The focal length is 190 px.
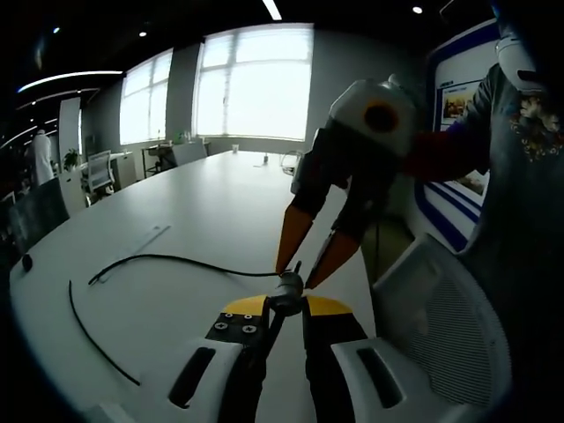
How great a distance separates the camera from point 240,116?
2409 millimetres

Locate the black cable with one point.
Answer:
[175,258]

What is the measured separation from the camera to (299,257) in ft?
1.45

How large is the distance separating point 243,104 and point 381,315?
2.80 m

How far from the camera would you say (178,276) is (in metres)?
0.34

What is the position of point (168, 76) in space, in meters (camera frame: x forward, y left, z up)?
(2.340, 2.250, 2.648)

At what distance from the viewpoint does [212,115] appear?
2502mm

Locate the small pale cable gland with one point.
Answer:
(285, 286)

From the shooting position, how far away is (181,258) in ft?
1.27

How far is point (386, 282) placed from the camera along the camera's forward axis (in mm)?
323

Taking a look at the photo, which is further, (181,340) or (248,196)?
(248,196)

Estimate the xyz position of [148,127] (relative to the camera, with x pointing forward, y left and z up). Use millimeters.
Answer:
(2881, 2915, 1832)

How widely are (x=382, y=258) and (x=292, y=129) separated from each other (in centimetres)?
191.7

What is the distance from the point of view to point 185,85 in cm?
235.9

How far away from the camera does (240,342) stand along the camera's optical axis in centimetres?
6.0

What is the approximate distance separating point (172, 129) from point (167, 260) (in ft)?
11.21

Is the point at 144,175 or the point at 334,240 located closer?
the point at 334,240

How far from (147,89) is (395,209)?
526.7 centimetres

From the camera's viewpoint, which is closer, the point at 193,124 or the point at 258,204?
the point at 258,204
